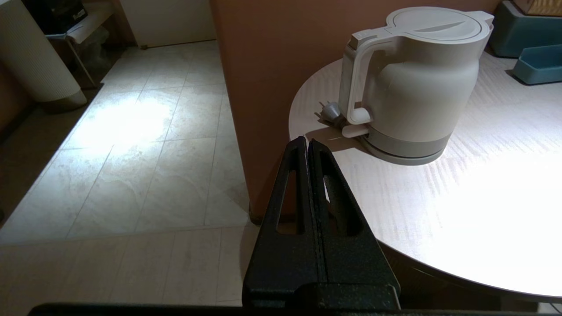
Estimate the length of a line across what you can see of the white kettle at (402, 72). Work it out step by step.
Actual span: about 17.3 cm
Endpoints: (345, 48), (468, 100)
Span in pixels = sqrt((468 - 345)^2 + (100 - 48)^2) = 134 px
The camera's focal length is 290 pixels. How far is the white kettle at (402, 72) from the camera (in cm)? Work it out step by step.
Depth = focal length * actual span / span in pixels = 290 * 17.3 / 134 = 37.4 cm
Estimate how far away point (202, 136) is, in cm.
163.0
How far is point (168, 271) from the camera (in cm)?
108.2
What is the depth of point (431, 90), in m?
0.34
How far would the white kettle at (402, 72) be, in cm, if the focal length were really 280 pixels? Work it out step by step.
Depth = focal length * actual span / span in pixels = 280 * 17.3 / 134 = 36.1 cm
